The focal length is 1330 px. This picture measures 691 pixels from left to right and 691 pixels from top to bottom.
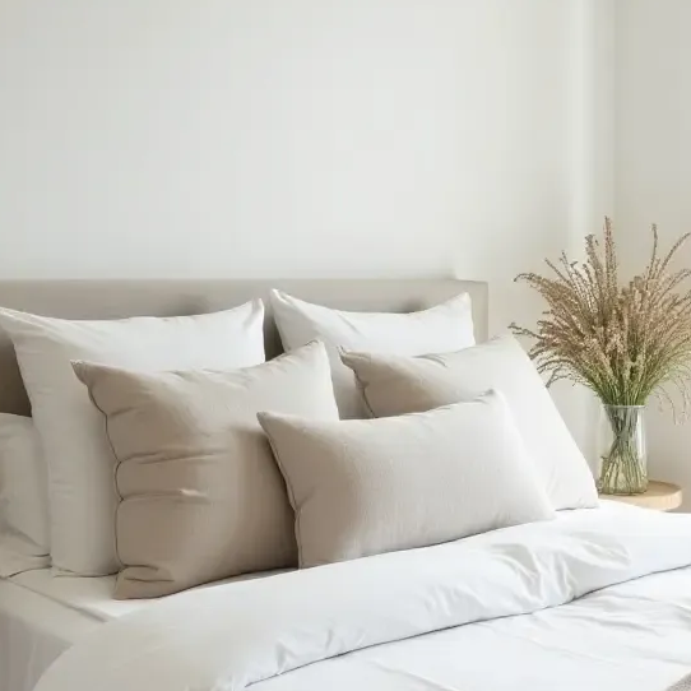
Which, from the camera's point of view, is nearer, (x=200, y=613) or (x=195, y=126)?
(x=200, y=613)

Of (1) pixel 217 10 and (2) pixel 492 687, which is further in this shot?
(1) pixel 217 10

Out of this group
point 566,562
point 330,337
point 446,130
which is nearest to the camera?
point 566,562

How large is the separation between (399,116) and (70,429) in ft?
4.92

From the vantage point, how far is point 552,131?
416 centimetres

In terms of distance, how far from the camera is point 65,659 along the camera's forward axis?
2.11 meters

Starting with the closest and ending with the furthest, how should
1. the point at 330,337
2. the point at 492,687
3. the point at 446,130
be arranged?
1. the point at 492,687
2. the point at 330,337
3. the point at 446,130

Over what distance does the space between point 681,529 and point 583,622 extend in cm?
56

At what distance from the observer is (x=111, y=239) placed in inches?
124

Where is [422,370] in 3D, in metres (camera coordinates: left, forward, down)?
(-0.17, 3.01, 0.06)

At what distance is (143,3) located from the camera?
3.18 metres

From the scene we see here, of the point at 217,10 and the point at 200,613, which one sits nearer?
the point at 200,613

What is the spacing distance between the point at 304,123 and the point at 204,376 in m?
1.07

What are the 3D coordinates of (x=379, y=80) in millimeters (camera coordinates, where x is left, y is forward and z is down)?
(-93, 3679, -726)

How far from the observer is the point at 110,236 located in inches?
124

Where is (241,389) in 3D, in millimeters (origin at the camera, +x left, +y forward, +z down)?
(208, 2676, 89)

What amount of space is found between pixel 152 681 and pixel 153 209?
154 cm

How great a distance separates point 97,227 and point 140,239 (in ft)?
0.40

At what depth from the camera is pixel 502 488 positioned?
274 centimetres

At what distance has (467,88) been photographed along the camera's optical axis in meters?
3.91

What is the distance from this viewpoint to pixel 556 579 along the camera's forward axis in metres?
2.41

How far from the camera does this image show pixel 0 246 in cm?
296

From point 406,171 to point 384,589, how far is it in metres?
1.81
